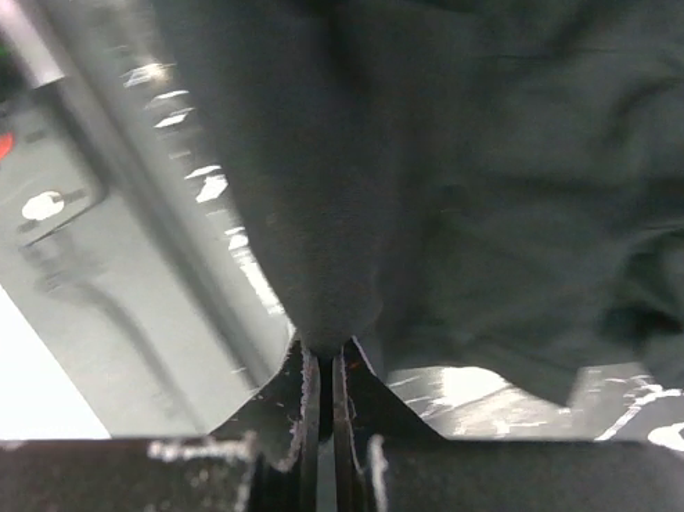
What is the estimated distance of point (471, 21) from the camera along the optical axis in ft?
0.889

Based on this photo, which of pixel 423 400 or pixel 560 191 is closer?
pixel 560 191

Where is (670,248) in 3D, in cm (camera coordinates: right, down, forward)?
(17.0, -0.4, 28.1)

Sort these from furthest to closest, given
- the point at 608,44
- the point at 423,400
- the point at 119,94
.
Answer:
the point at 423,400 → the point at 119,94 → the point at 608,44

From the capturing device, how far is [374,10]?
10.58 inches

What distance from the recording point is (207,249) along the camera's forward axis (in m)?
0.338

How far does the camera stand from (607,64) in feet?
0.878

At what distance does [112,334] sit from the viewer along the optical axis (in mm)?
359

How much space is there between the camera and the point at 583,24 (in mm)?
264

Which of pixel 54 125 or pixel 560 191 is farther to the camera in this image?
pixel 54 125

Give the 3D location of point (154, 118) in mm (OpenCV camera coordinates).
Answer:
(-110, -81, 317)

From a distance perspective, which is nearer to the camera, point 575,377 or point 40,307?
point 575,377

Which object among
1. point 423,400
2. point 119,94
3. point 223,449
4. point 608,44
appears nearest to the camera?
point 223,449

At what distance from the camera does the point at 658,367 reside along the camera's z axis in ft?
0.989

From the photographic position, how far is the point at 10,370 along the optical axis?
14.86 inches

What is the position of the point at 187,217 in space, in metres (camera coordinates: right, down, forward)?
(-0.095, -0.023, 0.333)

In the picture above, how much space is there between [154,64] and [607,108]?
0.245 m

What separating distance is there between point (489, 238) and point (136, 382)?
0.252 meters

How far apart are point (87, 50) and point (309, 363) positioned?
28.2cm

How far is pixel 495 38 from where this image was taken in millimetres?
272

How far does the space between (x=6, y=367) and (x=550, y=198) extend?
37.6 cm

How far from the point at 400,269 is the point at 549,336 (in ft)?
0.310

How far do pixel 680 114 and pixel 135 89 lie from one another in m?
0.294
